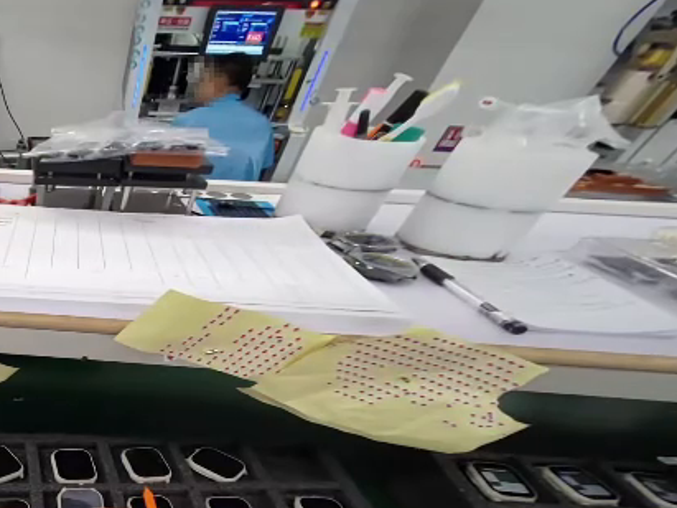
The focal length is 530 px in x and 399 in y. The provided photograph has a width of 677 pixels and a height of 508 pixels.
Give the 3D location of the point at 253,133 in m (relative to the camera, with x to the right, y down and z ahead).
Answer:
(-0.299, -0.611, 2.381)

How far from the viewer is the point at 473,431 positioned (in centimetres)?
47.5

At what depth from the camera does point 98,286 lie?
351 mm

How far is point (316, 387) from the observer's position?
0.413 meters

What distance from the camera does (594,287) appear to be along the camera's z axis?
0.565m

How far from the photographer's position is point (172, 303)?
320mm

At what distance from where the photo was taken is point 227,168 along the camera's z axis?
2.142 meters

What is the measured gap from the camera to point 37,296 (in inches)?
12.53

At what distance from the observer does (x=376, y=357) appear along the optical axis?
407 millimetres

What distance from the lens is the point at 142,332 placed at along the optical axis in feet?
1.077
